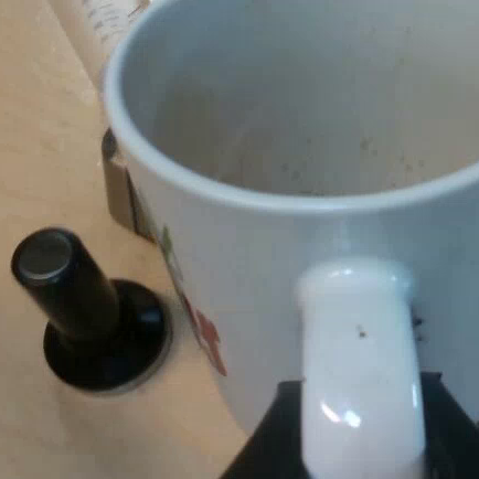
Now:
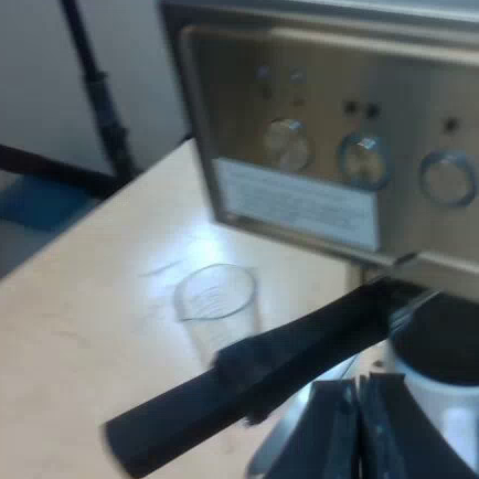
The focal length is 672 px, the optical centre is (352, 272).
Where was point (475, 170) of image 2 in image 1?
out of view
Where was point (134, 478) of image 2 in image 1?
out of view
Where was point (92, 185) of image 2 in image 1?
out of view
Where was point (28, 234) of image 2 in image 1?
out of view
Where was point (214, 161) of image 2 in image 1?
out of view
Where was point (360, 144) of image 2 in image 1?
out of view
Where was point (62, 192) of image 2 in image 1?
out of view
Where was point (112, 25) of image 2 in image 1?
out of view
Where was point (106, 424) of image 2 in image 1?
out of view
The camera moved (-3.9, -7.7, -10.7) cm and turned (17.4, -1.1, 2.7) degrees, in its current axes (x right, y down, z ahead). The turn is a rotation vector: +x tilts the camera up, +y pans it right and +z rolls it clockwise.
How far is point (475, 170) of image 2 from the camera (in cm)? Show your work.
Match in image 1: out of view, so can't triangulate
Depth by eye ≈ 20.8 cm
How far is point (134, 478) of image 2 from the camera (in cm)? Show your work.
Match in image 1: out of view, so can't triangulate
Depth by eye ≈ 24.9 cm
